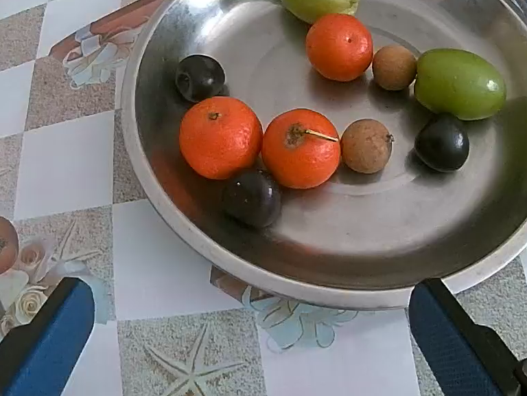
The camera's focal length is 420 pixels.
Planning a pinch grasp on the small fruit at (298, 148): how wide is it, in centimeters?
3.5 cm
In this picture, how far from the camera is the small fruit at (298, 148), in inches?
7.1 in
